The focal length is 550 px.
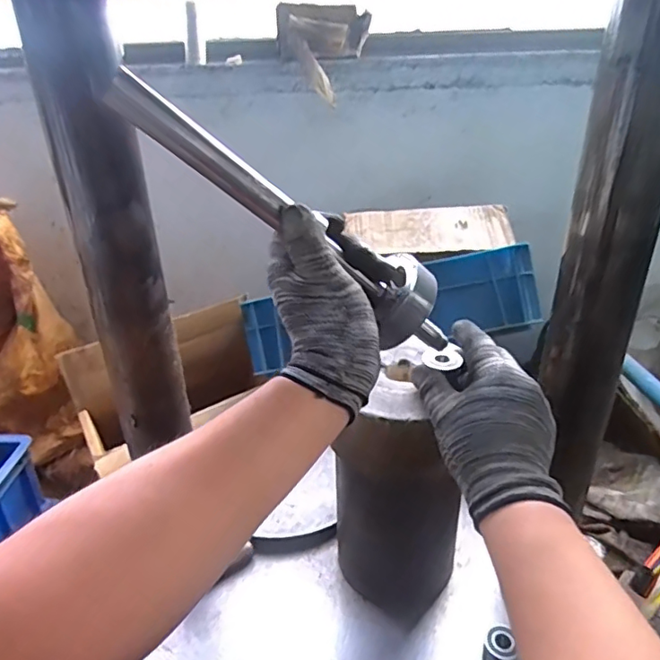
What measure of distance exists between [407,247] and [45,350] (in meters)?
0.696

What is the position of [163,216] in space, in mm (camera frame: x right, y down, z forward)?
(-312, -213, 1023)

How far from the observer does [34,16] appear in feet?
1.180

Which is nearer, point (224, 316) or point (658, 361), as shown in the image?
point (224, 316)

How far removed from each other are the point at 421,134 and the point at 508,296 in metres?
0.378

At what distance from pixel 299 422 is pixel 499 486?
14.5 cm

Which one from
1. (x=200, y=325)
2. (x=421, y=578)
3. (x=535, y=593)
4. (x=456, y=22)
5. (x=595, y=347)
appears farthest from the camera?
(x=456, y=22)

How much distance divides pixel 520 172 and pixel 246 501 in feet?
2.752

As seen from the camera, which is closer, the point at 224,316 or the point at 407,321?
the point at 407,321

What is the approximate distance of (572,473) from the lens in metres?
0.516

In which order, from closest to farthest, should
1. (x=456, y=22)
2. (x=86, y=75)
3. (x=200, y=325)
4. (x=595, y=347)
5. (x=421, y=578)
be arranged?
1. (x=86, y=75)
2. (x=595, y=347)
3. (x=421, y=578)
4. (x=200, y=325)
5. (x=456, y=22)

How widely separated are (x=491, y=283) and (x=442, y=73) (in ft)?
1.359

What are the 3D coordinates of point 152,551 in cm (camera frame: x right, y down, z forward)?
(-9.7, 12.1, 29.8)

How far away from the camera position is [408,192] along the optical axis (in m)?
1.023

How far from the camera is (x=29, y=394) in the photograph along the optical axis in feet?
3.391

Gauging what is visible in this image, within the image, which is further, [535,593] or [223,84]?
[223,84]

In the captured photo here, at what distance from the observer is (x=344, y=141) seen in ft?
3.204

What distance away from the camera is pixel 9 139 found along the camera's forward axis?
3.425 ft

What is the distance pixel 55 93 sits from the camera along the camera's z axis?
15.24 inches

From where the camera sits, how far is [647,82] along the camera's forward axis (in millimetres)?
362

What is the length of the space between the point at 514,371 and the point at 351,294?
14.7 cm

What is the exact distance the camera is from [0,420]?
101.3cm

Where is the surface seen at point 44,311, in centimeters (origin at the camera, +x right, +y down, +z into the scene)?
(-53.1, -3.4, 101.5)
